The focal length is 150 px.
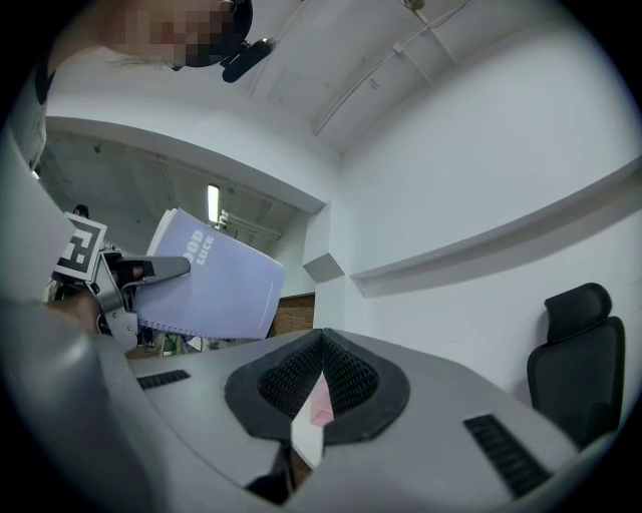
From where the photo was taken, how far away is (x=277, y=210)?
298.4 centimetres

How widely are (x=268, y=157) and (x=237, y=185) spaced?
159.7 cm

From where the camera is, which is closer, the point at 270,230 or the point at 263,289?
the point at 263,289

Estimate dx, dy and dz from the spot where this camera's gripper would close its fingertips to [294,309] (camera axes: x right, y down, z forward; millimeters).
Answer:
(-388, 719, 1966)

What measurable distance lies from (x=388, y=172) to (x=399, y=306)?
3.146 ft

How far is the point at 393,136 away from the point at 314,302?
1.85m

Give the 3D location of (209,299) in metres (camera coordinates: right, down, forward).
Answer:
(-0.181, 0.071, 0.205)

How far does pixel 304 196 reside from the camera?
4.198 feet

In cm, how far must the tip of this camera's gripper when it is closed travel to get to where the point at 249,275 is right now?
21.0

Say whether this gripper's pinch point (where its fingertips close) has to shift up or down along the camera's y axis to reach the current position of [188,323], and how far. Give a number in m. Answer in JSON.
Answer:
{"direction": "down", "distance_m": 0.051}

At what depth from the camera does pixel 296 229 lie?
2529 millimetres

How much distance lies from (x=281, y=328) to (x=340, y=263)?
1852 mm

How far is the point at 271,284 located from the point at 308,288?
1.35 m

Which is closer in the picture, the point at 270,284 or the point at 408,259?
the point at 270,284

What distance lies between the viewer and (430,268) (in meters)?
0.75

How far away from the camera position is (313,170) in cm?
138.0

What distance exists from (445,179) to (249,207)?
3563 millimetres

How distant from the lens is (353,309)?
1019mm

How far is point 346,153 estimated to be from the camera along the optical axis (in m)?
1.72

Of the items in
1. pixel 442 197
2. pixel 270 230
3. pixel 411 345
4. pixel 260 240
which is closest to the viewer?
pixel 442 197

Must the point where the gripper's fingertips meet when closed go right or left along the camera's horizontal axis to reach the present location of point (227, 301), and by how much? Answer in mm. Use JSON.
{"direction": "left", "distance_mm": 155}

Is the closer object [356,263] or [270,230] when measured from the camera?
[356,263]

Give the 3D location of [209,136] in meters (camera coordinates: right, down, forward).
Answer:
(-0.883, -0.928, 0.834)

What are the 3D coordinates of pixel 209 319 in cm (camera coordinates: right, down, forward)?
(-18.3, 10.4, 20.1)

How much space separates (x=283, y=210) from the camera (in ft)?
9.73

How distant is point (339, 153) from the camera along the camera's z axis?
1776mm

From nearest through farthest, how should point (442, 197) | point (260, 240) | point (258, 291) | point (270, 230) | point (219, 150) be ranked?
point (258, 291)
point (442, 197)
point (219, 150)
point (270, 230)
point (260, 240)
